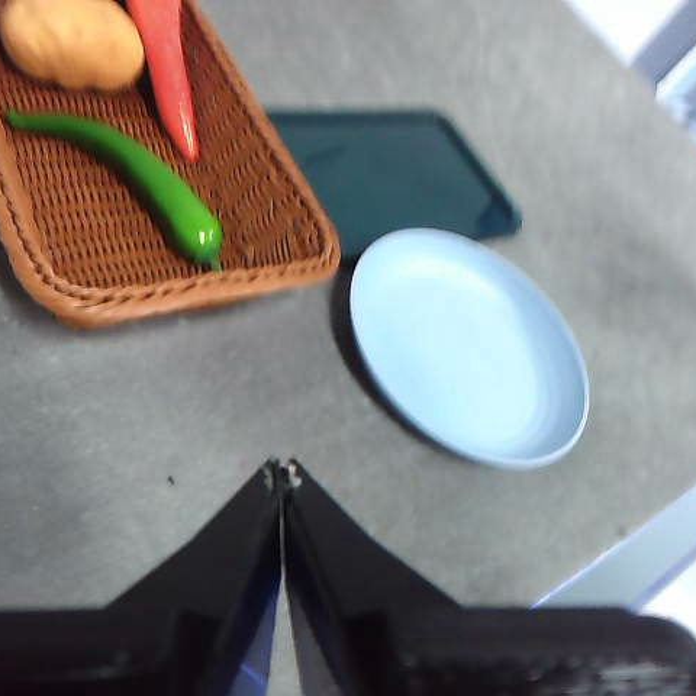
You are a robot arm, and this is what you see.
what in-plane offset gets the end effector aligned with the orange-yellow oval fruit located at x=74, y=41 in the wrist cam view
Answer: Roughly 5 in left and 4 in up.
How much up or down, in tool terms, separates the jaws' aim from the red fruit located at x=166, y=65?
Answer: It's 4 in up.
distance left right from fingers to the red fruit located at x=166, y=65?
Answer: From here, 3 in left.
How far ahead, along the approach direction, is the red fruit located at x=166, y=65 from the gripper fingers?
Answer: It's 15 in.
